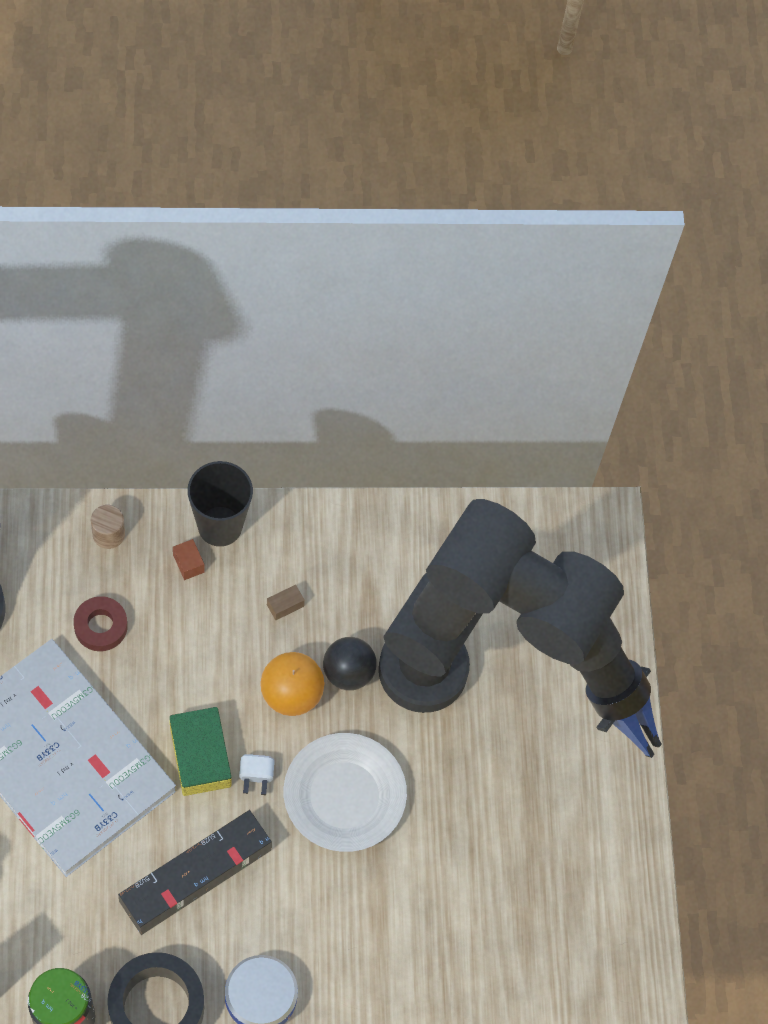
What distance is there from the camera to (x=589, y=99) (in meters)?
4.115

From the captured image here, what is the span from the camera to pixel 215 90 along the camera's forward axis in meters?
4.069

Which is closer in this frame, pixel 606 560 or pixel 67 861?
pixel 67 861

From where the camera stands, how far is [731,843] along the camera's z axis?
3.555m

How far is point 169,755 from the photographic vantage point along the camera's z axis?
2797 mm

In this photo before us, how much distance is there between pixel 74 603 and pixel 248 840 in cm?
39.0

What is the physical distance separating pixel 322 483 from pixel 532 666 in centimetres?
63.8

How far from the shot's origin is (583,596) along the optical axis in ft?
8.154

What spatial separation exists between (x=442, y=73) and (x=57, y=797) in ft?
6.079

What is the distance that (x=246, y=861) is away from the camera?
2.723 m

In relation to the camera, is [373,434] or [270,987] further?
[373,434]

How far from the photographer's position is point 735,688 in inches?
144.20

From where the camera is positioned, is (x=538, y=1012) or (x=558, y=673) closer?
(x=538, y=1012)

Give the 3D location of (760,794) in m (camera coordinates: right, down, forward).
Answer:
(0.594, 0.446, 3.592)

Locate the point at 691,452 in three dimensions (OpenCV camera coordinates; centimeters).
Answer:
(51.8, -10.0, 383.3)

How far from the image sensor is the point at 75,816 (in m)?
2.733

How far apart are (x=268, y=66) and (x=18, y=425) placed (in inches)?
46.24
